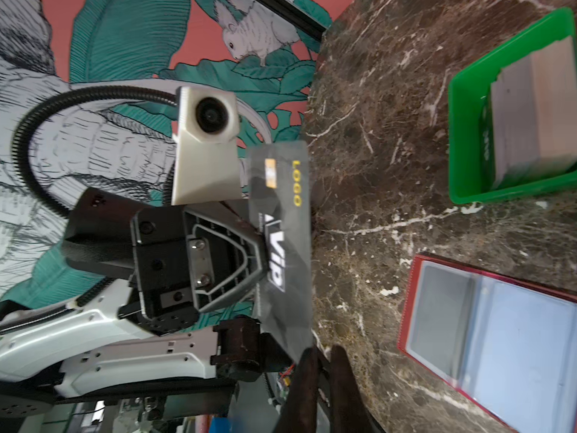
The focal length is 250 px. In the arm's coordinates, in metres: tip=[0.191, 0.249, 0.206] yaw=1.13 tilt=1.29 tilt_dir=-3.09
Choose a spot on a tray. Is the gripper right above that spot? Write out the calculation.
Tray: pixel (467, 137)
Going straight down, the gripper lands at: (539, 367)
Error right in the picture ≈ 0.019 m (measured parallel to the ground, though from here the point appears left of the landing spot)
Error up in the picture ≈ 0.188 m
Picture right, in the arm's axes = (cos(yaw), sin(yaw)) = (cos(1.13), sin(1.13)) = (0.427, 0.904)
Picture up, in the arm's axes = (-sin(yaw), cos(yaw)) = (-0.904, 0.427)
Move = error right × picture right + error up × picture up = 0.019 × (0.427, 0.904) + 0.188 × (-0.904, 0.427) = (-0.162, 0.097) m
Goal = tip + move = (0.191, 0.249) + (-0.162, 0.097) = (0.029, 0.346) m
Length of the move = √((-0.162)² + 0.097²) = 0.189 m
Lined up (within 0.02 m)? 0.189 ≥ 0.02, so no
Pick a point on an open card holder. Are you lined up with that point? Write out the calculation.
Open card holder: pixel (510, 333)
Going straight down, the gripper lands at: (539, 367)
Error right in the picture ≈ -0.011 m
Error up in the picture ≈ 0.023 m
Picture right, in the arm's axes = (cos(yaw), sin(yaw)) = (cos(1.13), sin(1.13)) = (0.427, 0.904)
Picture up, in the arm's axes = (-sin(yaw), cos(yaw)) = (-0.904, 0.427)
Move = error right × picture right + error up × picture up = -0.011 × (0.427, 0.904) + 0.023 × (-0.904, 0.427) = (-0.025, 0.000) m
Goal = tip + move = (0.191, 0.249) + (-0.025, 0.000) = (0.166, 0.249) m
Length of the move = √((-0.025)² + 0.000²) = 0.025 m
Lined up (within 0.02 m)? 0.025 ≥ 0.02, so no
